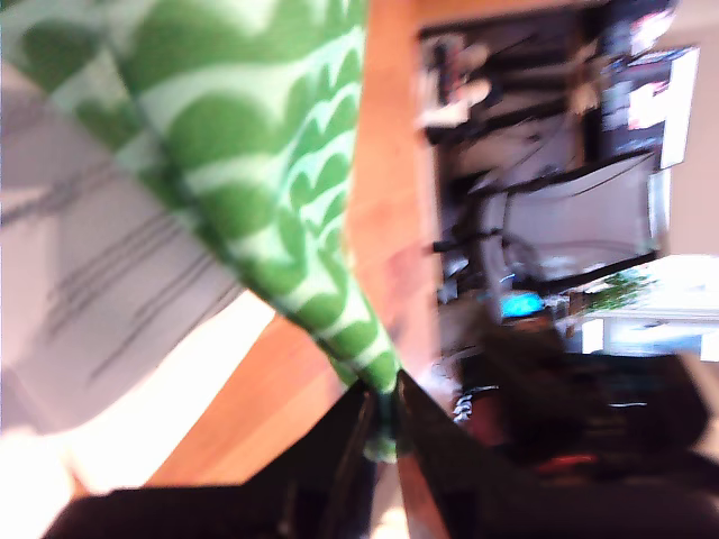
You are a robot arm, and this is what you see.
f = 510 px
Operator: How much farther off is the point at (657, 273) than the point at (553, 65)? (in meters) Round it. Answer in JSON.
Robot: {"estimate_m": 0.7}
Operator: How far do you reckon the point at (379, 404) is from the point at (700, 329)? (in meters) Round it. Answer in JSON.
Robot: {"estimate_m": 4.1}
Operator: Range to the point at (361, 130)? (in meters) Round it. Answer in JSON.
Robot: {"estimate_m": 0.4}
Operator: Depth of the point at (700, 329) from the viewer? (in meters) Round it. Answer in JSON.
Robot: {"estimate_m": 3.5}
